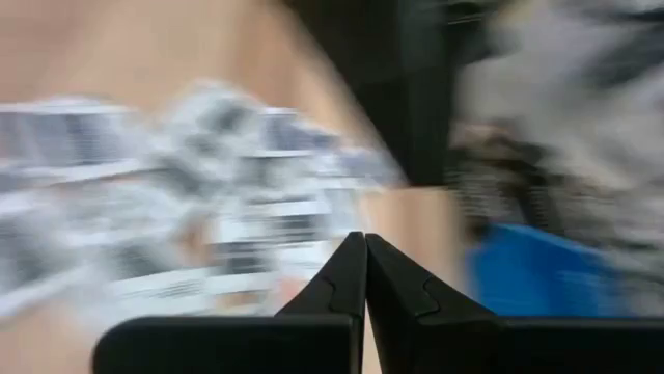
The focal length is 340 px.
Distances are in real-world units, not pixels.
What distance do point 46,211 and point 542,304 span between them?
0.432 m

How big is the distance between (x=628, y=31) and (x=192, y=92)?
45.4cm

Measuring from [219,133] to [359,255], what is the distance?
0.626ft

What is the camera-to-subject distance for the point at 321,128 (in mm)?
309

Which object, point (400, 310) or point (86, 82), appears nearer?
point (400, 310)

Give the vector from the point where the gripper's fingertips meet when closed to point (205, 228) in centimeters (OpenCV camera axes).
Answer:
(-9.0, 0.7, 10.3)

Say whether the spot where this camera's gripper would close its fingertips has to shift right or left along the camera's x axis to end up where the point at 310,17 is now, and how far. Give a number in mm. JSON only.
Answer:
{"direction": "left", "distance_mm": 17}

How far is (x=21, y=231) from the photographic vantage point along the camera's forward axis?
164 millimetres

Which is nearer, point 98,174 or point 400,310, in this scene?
point 400,310

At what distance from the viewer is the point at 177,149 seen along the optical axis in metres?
0.224

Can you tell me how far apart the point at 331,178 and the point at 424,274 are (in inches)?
8.32

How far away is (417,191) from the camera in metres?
0.342

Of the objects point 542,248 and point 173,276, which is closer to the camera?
point 173,276

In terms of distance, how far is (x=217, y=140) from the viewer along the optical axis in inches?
9.57

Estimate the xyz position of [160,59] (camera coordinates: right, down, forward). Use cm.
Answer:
(-12.8, -9.4, 25.0)

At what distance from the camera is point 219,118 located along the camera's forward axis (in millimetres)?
252

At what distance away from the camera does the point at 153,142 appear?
0.714ft

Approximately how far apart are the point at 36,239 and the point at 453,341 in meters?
0.202

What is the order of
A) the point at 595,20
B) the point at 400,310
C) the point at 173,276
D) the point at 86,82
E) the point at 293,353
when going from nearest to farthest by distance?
the point at 293,353, the point at 400,310, the point at 173,276, the point at 86,82, the point at 595,20

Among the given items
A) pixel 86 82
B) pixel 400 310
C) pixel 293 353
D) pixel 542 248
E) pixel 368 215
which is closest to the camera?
pixel 293 353

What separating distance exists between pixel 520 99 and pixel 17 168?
50.8 centimetres

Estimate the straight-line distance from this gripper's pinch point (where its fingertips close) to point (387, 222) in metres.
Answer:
0.196

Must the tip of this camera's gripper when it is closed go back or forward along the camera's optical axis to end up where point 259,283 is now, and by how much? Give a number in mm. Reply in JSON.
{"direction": "forward", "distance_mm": 107}

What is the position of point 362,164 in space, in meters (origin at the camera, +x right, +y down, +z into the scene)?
(0.028, -0.020, 0.315)

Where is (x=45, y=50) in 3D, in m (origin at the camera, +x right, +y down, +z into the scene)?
(-0.179, -0.085, 0.209)

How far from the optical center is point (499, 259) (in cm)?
32.9

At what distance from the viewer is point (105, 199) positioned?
18.8cm
